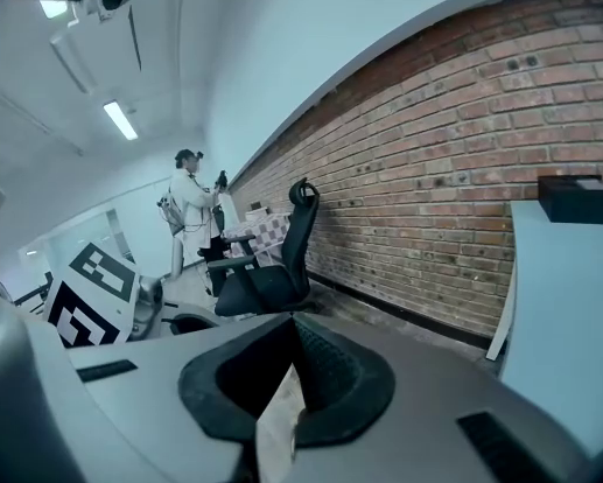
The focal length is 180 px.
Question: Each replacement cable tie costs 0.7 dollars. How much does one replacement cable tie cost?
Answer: One replacement cable tie costs 0.7 dollars.

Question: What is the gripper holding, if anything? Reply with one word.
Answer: Nothing

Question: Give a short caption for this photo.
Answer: Office chair beside a brick wall

Question: depth from camera for the spot at (425, 284)
No need to be exact. Don't use digits.
Answer: eighty-three centimetres

Question: Find out if the person at pixel (191, 210) is farther than 110 centimetres from the camera
(Y/N)
Answer: Y

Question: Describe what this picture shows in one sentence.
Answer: A wide-angle view of a room with a brick wall, a black office chair, a person in a light-coloured top standing in the background, and a panel with black-and-white square markers on the left.

